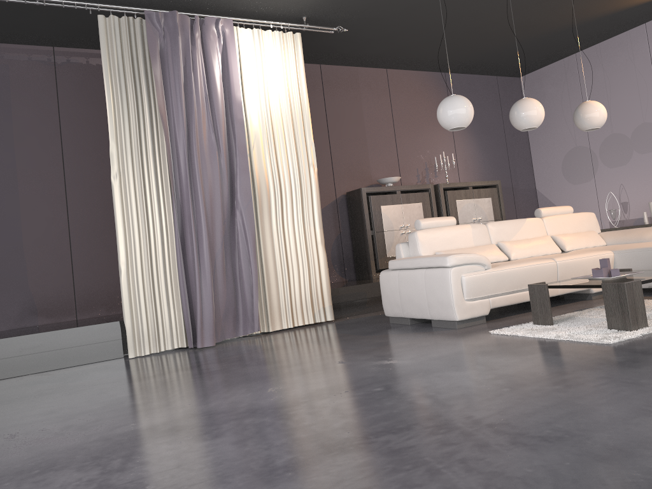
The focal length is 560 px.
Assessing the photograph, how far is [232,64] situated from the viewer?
16.5 feet

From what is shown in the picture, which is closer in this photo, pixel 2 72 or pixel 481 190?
pixel 2 72

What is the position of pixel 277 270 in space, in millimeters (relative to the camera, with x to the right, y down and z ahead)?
(-443, 500, 5191)

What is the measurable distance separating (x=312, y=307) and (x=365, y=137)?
9.00 ft

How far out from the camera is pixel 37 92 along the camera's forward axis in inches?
216

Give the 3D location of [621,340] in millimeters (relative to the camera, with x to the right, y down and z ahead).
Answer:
(1562, 656, 2978)

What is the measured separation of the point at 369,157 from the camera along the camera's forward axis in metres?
7.20

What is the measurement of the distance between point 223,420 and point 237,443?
1.13 feet

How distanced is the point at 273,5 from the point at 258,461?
4416 mm

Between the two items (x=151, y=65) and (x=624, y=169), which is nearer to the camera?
(x=151, y=65)

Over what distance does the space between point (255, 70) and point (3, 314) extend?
10.5ft

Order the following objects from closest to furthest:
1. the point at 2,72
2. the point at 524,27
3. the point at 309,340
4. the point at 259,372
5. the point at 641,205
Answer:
the point at 259,372, the point at 309,340, the point at 2,72, the point at 524,27, the point at 641,205

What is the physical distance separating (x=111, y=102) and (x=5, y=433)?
2.87 metres

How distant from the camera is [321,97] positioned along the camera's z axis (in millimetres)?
6972

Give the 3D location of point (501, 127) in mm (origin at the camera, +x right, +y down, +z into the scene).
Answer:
(2602, -1320, 8365)

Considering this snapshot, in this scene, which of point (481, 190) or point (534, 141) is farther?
point (534, 141)

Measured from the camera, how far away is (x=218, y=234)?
15.8 ft

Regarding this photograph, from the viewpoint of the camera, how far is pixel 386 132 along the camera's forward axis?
7366 millimetres

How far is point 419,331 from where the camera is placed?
4.15 metres

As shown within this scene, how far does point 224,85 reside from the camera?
505 centimetres

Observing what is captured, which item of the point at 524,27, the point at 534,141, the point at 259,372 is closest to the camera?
the point at 259,372

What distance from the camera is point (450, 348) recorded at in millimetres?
3339

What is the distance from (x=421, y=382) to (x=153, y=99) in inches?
136
